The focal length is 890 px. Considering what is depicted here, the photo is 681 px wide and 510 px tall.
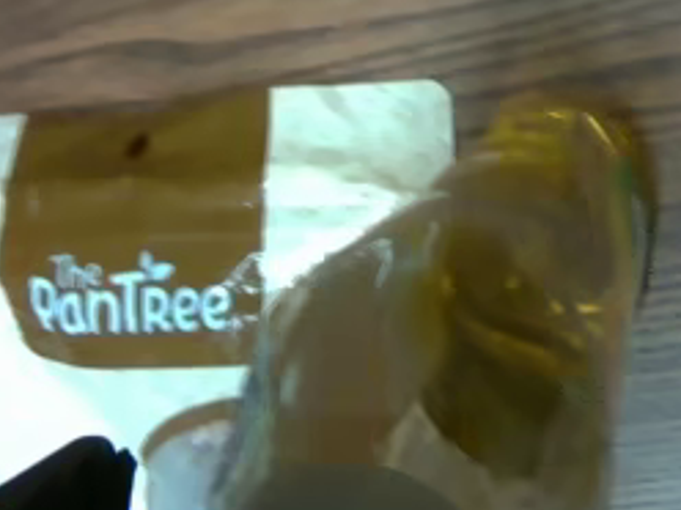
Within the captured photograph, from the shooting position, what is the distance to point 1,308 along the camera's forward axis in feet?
0.800

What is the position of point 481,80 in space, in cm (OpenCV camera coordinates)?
(3.4, -4.2, 21.0)

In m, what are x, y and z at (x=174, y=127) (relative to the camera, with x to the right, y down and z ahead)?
(-0.040, -0.032, 0.235)

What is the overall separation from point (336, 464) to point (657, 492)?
162 millimetres

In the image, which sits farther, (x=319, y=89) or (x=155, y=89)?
(x=155, y=89)

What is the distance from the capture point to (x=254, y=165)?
22.1cm

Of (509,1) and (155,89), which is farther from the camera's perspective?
(155,89)

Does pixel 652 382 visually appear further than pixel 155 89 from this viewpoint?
No

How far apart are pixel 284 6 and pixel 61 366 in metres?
0.103

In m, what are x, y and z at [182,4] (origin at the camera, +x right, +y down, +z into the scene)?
(-0.039, -0.064, 0.233)

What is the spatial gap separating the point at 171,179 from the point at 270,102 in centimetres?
3.0

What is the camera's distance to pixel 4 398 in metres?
0.251

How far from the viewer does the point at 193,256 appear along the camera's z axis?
0.727 feet

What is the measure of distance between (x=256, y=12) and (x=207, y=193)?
0.153 feet

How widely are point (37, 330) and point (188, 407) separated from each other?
0.140ft

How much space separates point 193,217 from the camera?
0.222 metres

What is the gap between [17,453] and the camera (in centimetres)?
25.6

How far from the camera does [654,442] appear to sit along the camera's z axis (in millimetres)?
220

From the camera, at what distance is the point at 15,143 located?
24.9 centimetres

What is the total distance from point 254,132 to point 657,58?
3.87 inches

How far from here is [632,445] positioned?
0.223 meters
